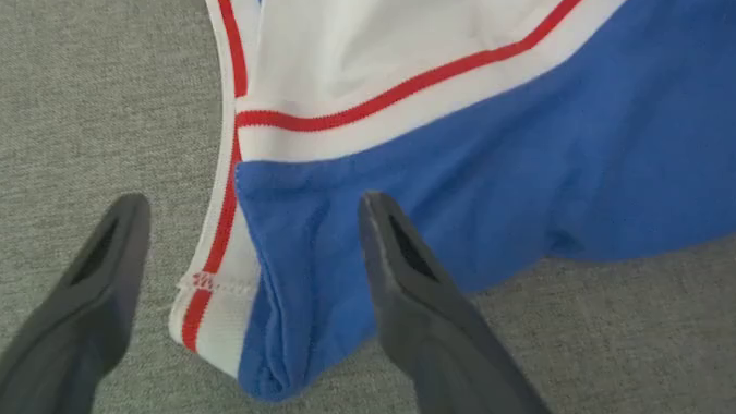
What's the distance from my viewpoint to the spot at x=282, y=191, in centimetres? 14.9
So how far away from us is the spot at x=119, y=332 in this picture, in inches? 3.2
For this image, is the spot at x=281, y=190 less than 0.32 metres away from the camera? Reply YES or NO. YES
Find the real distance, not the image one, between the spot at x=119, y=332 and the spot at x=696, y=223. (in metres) 0.165
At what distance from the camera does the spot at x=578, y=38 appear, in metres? 0.183
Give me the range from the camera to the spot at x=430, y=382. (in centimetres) 8.1
